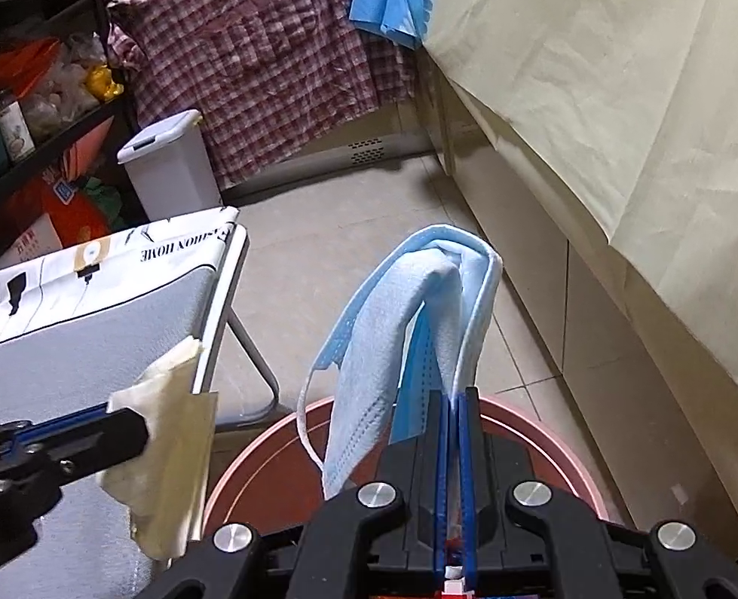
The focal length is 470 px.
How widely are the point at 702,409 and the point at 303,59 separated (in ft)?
4.098

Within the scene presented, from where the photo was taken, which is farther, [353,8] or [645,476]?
[353,8]

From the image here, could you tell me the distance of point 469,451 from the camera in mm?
94

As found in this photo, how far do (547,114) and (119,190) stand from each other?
4.235 feet

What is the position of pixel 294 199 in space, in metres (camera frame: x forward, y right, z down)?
(1.309, -0.220, -0.285)

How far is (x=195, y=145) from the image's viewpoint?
3.721 feet

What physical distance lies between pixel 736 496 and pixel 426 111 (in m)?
1.155

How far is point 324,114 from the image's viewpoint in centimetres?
121.3

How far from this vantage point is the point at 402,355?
121 millimetres

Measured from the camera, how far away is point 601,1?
135mm

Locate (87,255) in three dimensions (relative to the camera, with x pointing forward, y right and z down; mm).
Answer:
(520, -370, -54)

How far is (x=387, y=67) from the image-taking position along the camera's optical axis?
1.109 metres

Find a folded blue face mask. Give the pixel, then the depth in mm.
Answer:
[407, 327], 128 mm

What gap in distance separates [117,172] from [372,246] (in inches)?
30.93

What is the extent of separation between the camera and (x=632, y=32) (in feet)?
0.390

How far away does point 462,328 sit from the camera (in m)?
0.128

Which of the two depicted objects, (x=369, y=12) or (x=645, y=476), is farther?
(x=369, y=12)

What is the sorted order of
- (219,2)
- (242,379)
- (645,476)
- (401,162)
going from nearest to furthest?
(645,476), (242,379), (219,2), (401,162)
